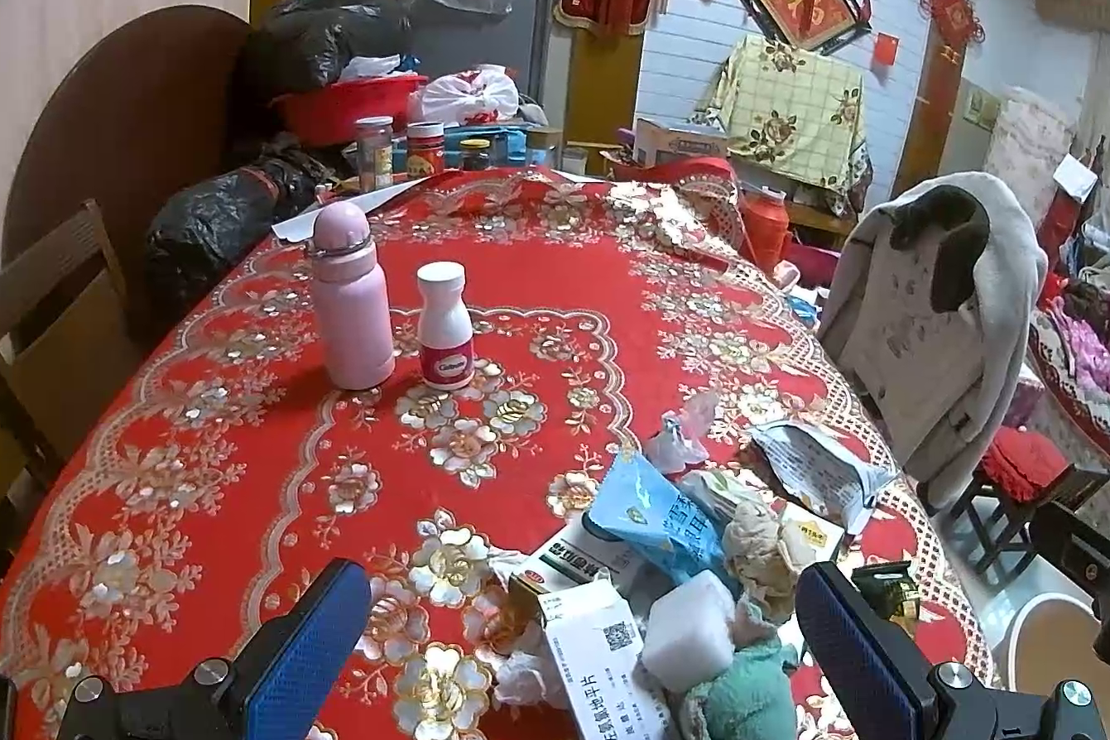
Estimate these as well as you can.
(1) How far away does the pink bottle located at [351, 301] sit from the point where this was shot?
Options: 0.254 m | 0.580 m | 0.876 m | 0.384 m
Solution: 0.384 m
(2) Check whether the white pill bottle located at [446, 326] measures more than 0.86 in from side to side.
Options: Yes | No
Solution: Yes
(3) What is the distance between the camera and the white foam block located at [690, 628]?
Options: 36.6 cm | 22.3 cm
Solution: 22.3 cm
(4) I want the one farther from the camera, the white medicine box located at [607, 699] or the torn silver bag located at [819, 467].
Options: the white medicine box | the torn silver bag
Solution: the torn silver bag
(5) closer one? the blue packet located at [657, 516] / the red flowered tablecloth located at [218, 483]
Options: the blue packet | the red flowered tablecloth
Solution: the blue packet
